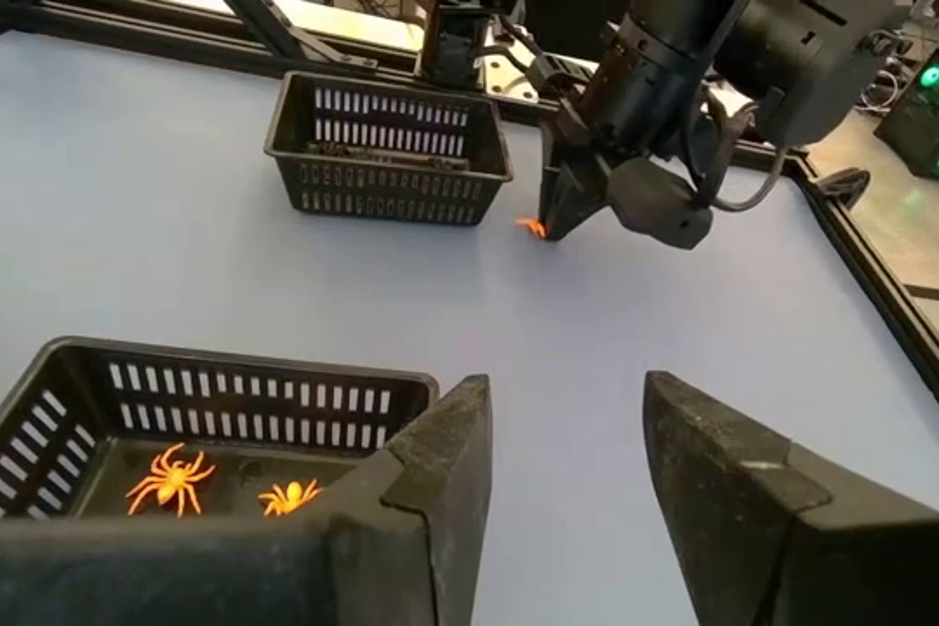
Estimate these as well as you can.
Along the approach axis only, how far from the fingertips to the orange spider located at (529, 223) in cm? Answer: approx. 33.0 cm
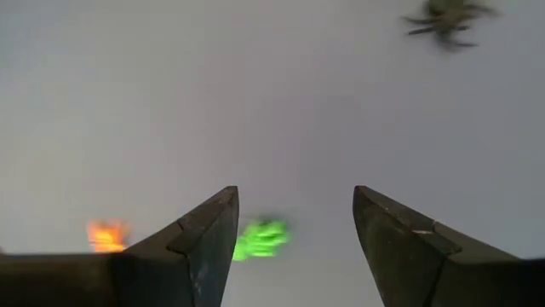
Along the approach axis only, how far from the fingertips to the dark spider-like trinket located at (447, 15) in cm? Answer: approx. 3.7 cm
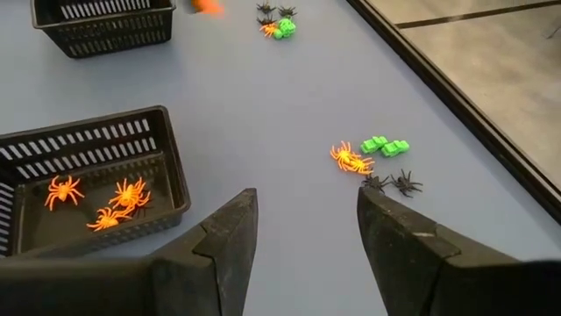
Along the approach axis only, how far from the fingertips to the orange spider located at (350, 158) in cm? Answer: approx. 20.0 cm
